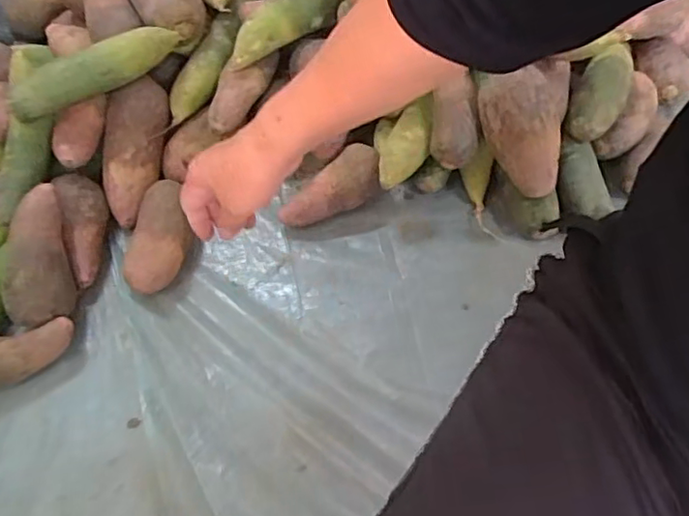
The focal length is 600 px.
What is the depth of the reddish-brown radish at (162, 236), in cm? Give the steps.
Edge pixels: (179, 184), (143, 294)
Real size ≈ 14.0 cm
Size in the image = √((179 - 143)² + (294 - 184)²) = 116 px
Depth = focal length · real size / size in the image = 600 · 14.0 / 116 = 72.4 cm
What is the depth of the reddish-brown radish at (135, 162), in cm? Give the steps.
Edge pixels: (146, 76), (123, 227)
Real size ≈ 19.0 cm
Size in the image = √((146 - 123)² + (227 - 76)²) = 153 px
Depth = focal length · real size / size in the image = 600 · 19.0 / 153 = 74.5 cm
